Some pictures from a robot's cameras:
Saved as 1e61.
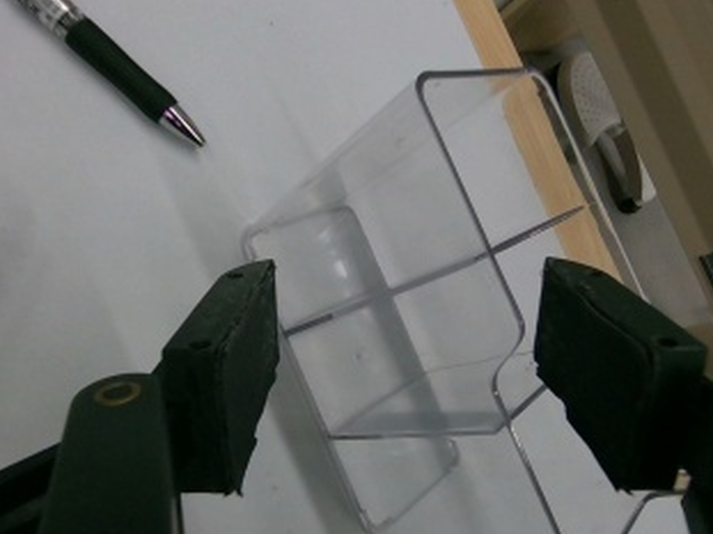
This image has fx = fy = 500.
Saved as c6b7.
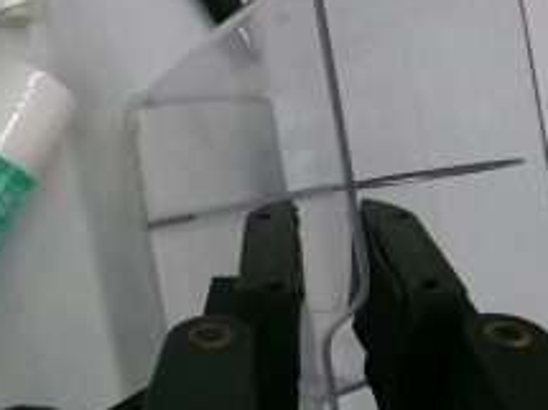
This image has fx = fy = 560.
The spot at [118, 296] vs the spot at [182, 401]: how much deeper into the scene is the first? 11.4 cm
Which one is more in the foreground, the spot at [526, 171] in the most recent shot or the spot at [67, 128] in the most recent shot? The spot at [526, 171] in the most recent shot
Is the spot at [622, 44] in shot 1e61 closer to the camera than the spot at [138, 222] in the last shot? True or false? False
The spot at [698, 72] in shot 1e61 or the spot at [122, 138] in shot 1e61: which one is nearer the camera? The spot at [122, 138] in shot 1e61
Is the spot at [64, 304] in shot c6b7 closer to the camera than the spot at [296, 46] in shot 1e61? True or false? True
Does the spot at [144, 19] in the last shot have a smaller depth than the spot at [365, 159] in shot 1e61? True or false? False
